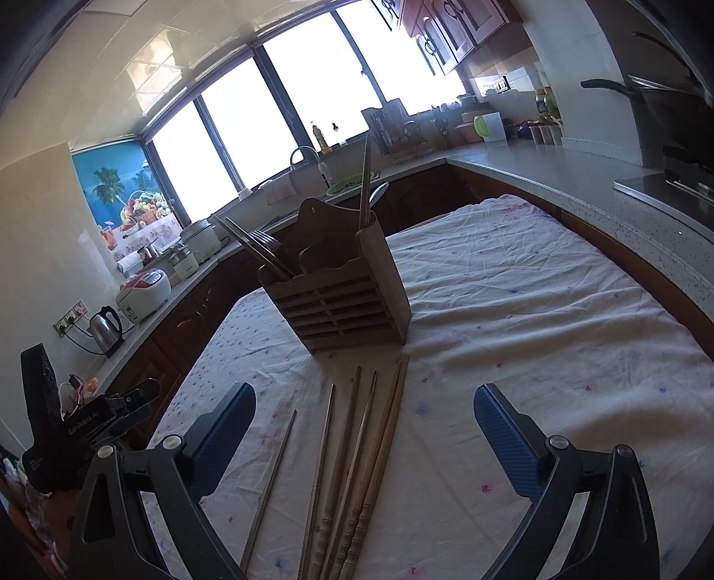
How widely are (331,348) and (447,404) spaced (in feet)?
0.62

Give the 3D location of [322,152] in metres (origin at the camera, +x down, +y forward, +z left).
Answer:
(-1.052, 1.665, 0.274)

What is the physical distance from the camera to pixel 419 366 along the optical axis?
280 mm

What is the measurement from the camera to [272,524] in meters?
0.18

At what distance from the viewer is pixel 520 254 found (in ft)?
1.17

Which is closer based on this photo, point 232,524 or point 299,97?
point 232,524

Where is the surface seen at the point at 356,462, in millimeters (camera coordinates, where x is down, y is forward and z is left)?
(136, 211, 5)

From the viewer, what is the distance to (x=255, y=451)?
26.2 cm

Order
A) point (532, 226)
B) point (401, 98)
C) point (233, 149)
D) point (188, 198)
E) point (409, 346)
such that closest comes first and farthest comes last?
point (409, 346) < point (532, 226) < point (401, 98) < point (233, 149) < point (188, 198)

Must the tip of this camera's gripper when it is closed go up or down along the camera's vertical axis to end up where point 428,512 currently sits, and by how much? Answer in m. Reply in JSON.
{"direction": "down", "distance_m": 0.111}

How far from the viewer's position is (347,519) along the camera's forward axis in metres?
0.17

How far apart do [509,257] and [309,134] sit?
193.1cm

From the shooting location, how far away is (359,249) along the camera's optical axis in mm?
259

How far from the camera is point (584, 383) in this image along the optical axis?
0.17m

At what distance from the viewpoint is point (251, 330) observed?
53.1 cm

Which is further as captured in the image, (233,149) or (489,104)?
(233,149)

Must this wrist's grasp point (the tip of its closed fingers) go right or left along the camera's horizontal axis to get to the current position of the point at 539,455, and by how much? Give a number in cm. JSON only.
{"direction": "right", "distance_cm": 5.0}

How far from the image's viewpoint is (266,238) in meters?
0.35

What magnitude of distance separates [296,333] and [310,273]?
10.5 cm

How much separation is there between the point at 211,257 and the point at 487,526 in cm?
206.7

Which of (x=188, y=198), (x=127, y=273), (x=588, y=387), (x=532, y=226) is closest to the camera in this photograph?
(x=588, y=387)

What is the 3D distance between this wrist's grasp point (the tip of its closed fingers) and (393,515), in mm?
124

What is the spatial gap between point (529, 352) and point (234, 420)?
0.814 ft

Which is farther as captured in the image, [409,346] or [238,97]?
[238,97]

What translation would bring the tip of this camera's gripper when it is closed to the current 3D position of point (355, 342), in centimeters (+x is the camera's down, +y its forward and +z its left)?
(1.0, 21.5, 1.0)

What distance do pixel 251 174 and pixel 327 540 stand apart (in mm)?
2366

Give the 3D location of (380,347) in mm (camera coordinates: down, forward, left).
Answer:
(50, 331, -21)
